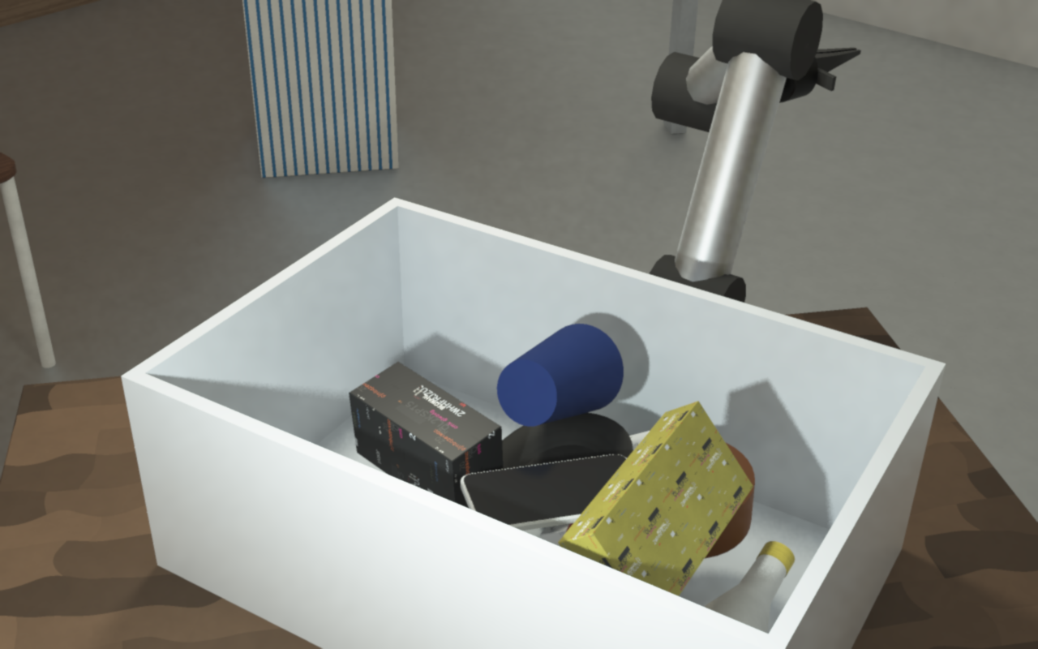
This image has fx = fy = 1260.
Tell me the distance between the phone near (539, 491) and the cup near (562, 376). Give it in m. Answer in a sentence. It comes to 0.11m.
Is the cup near (562, 376) or is the spot at (547, 616) the farther one from the camera? Tell me briefly. The cup near (562, 376), I'd say.
How far apart are the box near (422, 432) and the spot at (799, 88) in real space, point to point (m)? Answer in a sentence. I get 0.70m.
How far back from the lens is the box near (422, 432) (m)? Answer in a sentence. It's 1.10m away.
How far apart are the spot at (258, 372) and the spot at (819, 481) in real space, point to point (m)? Answer in a sentence. It's about 0.56m.
